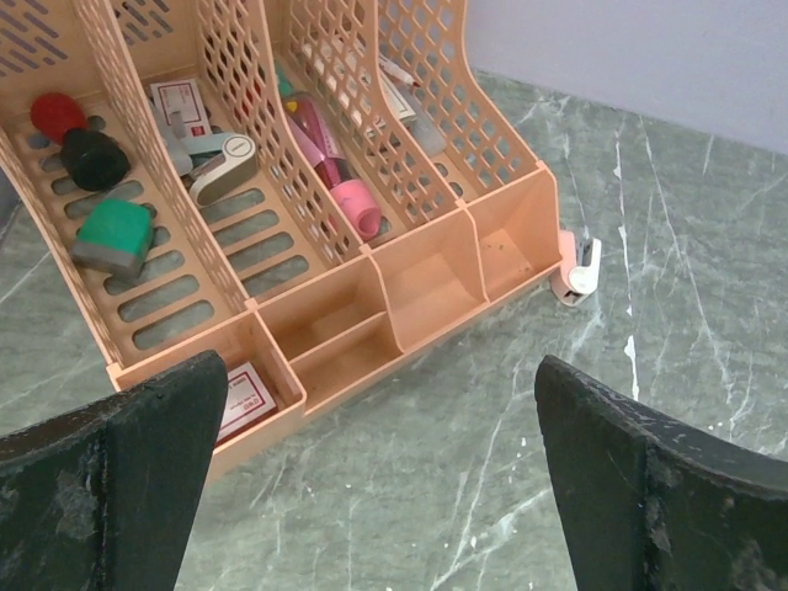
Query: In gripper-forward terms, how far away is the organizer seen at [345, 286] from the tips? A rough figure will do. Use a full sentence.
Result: The along-axis distance from the fingertips to the organizer works out to 155 mm.
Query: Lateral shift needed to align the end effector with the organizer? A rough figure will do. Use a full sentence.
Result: The left/right displacement of the organizer relative to the tool tip is 33 mm to the left.
